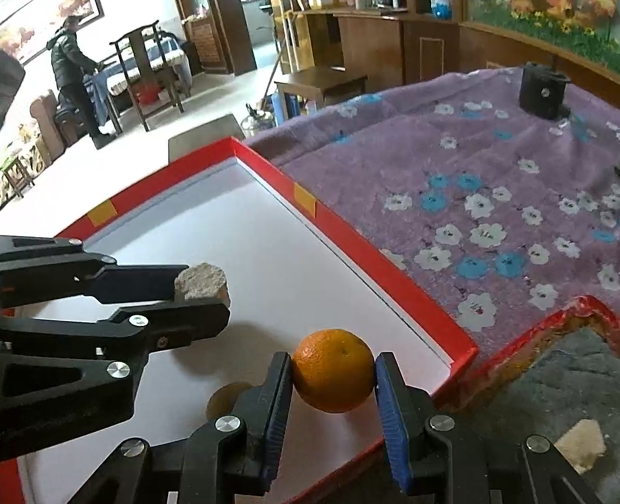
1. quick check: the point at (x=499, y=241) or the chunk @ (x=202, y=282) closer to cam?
The chunk @ (x=202, y=282).
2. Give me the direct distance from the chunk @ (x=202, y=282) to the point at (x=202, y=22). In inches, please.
Roughly 163.8 inches.
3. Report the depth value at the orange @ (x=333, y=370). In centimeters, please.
Roughly 10.6 centimeters.
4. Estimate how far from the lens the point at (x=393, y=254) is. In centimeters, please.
Roughly 19.3 centimeters.
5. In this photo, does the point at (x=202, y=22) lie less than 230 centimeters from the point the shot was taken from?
No.
